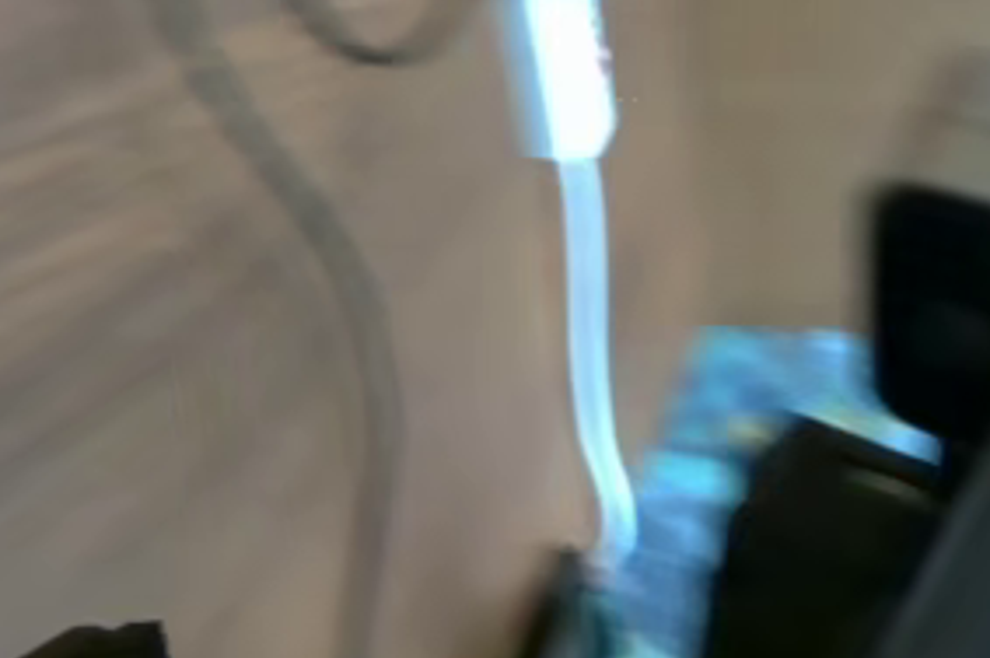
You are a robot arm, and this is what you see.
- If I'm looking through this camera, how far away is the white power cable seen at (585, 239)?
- The depth is 70.4 centimeters.
